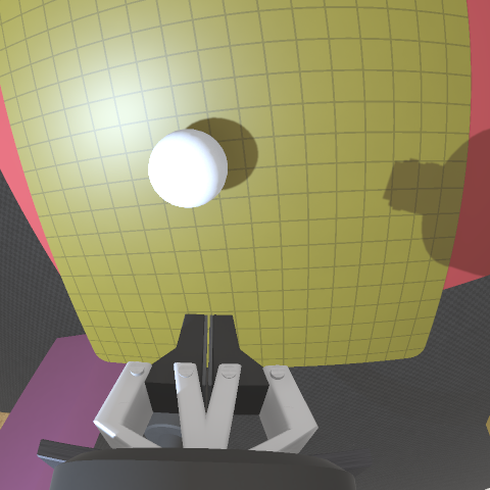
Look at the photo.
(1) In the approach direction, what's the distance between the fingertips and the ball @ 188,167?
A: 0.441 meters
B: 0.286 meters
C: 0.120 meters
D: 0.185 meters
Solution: C
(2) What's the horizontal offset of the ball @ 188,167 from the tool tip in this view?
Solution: left 0.015 meters
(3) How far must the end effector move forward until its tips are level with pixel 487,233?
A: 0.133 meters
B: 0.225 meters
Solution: A
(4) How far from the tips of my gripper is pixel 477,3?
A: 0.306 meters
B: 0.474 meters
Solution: A
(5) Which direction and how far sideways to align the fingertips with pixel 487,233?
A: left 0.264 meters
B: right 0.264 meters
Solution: B
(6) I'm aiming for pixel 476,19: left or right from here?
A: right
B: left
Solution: A
